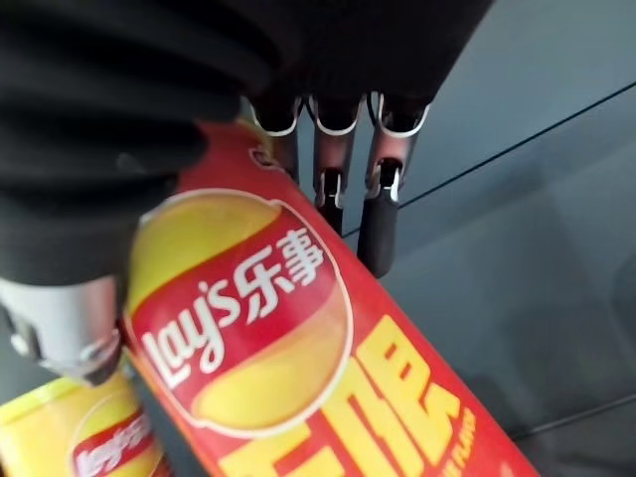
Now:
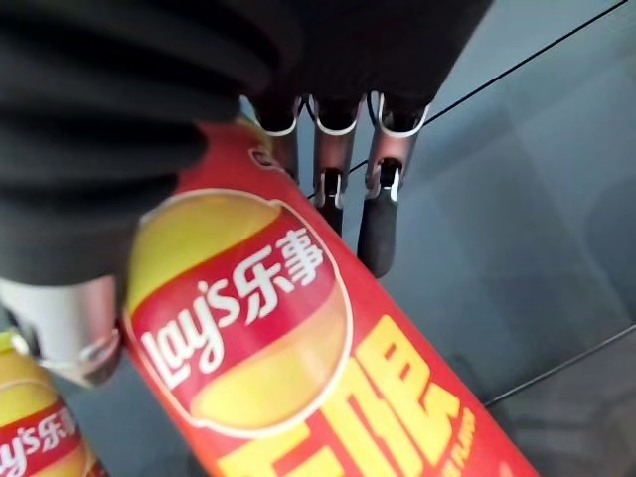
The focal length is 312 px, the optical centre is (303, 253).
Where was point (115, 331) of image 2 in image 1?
on the gripper
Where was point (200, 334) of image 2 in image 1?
moved
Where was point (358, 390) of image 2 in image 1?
moved
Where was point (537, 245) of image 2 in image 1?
[560, 300]
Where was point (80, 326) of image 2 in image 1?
on the gripper
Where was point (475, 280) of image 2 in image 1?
[495, 326]
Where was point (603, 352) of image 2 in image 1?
[618, 409]
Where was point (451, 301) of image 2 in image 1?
[469, 343]
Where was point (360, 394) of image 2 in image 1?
moved
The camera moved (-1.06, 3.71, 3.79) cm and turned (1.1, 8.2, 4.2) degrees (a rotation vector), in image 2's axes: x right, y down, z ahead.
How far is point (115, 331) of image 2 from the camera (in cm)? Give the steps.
In image 1: it moves with the camera, so can't triangulate
Depth ≈ 7.3 cm
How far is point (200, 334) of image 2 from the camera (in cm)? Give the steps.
In image 1: it moved, so can't triangulate
Depth ≈ 6.9 cm
